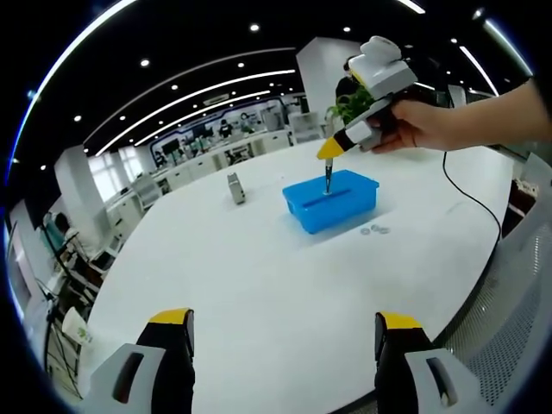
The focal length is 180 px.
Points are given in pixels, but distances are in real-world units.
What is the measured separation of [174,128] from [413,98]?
623.5 cm

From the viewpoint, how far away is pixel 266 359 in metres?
0.15

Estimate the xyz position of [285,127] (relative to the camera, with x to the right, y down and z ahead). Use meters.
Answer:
(-0.009, -1.806, 3.042)

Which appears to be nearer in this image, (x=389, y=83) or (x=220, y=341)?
(x=389, y=83)

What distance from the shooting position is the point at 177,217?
553 mm

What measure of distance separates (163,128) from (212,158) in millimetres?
3871

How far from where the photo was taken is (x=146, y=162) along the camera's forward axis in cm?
446.8

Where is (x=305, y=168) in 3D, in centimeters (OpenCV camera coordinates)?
(7.0, -20.3, 63.8)

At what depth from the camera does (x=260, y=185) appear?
587 mm

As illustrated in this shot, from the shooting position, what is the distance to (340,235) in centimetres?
29.7

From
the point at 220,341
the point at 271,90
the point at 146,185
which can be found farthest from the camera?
the point at 271,90

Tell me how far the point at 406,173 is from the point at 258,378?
583mm

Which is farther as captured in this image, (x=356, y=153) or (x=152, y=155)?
(x=152, y=155)

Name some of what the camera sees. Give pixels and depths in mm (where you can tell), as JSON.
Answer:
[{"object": "container", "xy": [336, 208], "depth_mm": 304}, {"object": "cable", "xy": [467, 195]}, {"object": "tweezers", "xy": [328, 180], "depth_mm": 279}]

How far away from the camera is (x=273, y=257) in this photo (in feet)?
0.95

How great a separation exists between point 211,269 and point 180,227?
26.8 centimetres

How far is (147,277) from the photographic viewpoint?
0.31 m

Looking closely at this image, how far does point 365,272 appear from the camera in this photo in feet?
0.73
